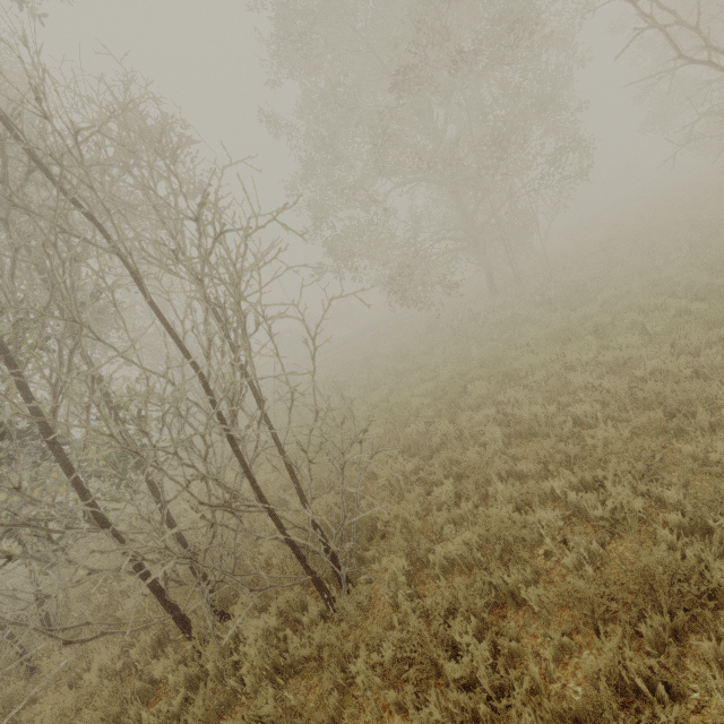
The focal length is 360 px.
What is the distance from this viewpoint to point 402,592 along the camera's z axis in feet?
13.7

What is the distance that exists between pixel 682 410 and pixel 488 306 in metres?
10.8

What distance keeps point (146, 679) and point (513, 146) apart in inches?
609

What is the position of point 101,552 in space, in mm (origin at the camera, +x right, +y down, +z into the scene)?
(-2024, 1480, 2811)

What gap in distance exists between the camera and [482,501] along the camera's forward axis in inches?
213

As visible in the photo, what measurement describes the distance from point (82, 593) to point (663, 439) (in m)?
10.7

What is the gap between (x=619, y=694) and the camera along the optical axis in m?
2.65

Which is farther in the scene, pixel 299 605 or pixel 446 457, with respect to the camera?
pixel 446 457

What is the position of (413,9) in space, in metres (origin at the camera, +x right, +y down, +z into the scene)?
(1.26, -8.63, 8.87)

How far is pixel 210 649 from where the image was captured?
15.9ft

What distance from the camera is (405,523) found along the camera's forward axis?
509cm

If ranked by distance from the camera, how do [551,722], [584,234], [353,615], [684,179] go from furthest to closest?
1. [684,179]
2. [584,234]
3. [353,615]
4. [551,722]

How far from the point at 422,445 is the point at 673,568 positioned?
4.19 m

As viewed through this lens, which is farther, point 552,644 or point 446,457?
point 446,457

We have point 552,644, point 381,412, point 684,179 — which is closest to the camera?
point 552,644

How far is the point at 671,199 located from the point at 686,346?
60.6 ft

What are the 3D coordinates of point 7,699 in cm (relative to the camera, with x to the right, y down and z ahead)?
(-511, 487, 522)

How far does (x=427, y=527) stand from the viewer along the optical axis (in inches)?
214

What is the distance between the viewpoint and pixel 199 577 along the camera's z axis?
3.84m

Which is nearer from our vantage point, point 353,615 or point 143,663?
point 353,615

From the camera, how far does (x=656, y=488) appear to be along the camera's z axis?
420 centimetres

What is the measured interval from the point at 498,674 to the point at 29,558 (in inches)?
193

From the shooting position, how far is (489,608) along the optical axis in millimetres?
3615
